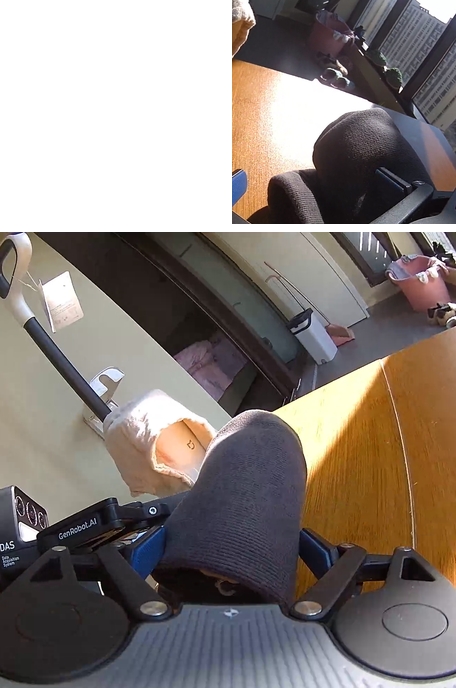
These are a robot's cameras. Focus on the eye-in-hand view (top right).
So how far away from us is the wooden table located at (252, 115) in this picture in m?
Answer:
The distance between the lens and the wooden table located at (252, 115) is 0.22m.
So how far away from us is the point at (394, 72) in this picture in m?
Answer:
The distance between the lens and the point at (394, 72) is 1.67m.
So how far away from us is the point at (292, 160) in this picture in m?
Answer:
The distance between the lens and the point at (292, 160) is 0.21m.
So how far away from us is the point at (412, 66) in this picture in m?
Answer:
The distance between the lens and the point at (412, 66) is 1.65m.
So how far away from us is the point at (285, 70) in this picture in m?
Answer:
The distance between the lens and the point at (285, 70) is 1.48m.
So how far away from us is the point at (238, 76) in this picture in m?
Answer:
The distance between the lens and the point at (238, 76) is 0.26m.
